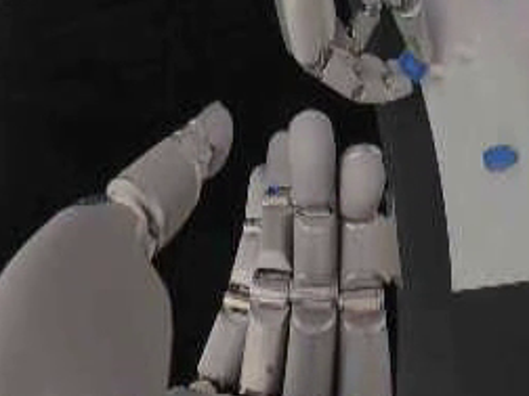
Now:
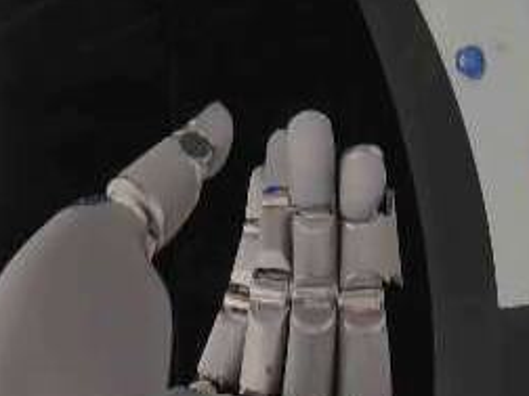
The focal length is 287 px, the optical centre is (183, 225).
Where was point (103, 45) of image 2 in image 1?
[105, 23]
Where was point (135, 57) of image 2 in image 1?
[135, 38]
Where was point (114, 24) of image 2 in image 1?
[116, 3]
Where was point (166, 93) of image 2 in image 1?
[164, 75]
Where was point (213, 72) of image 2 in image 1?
[209, 58]
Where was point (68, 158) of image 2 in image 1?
[66, 131]
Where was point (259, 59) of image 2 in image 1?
[254, 50]
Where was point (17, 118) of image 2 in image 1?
[17, 90]
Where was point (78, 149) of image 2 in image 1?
[76, 124]
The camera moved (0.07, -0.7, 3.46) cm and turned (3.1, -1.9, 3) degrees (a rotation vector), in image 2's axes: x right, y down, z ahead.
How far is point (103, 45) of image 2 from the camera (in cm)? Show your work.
Same point in image 1: (105, 23)
Lens distortion: too large to triangulate
Estimated depth ≈ 78.9 cm
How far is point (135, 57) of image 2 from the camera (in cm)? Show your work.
Same point in image 1: (135, 38)
Lens distortion: too large to triangulate
Estimated depth ≈ 73.2 cm
